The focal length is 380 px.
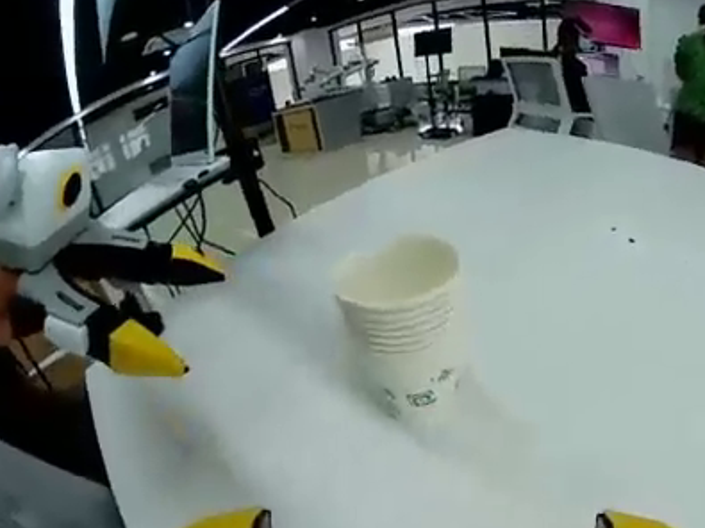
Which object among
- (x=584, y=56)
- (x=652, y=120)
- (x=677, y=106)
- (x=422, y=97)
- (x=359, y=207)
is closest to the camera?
(x=359, y=207)

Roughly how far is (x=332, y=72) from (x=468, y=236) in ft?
15.75

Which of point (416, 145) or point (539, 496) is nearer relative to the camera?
point (539, 496)

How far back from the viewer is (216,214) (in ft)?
11.66

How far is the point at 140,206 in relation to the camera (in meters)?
0.50

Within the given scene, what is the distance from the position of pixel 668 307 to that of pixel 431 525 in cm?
30.6

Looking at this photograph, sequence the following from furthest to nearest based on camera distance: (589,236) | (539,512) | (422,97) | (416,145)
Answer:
(422,97)
(416,145)
(589,236)
(539,512)

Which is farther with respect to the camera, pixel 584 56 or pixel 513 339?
pixel 584 56

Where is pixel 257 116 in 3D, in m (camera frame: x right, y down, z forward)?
(-1.554, -2.334, 5.489)

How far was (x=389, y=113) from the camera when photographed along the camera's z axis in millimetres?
4859

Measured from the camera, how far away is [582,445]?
18.9 centimetres

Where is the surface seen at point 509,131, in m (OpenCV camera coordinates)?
(0.454, -0.427, 1.032)

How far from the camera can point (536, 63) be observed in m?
1.66

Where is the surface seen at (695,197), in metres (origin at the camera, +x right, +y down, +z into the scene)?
(0.614, -0.165, 0.476)

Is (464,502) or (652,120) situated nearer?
(464,502)

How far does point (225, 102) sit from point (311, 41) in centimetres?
597.9

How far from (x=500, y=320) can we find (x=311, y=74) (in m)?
5.05

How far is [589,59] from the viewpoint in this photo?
6.835ft

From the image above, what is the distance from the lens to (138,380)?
38.4cm

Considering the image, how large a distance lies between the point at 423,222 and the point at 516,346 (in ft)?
0.94

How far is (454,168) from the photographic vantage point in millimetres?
746

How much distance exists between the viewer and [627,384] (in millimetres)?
216

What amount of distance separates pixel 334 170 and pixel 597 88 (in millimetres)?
2979
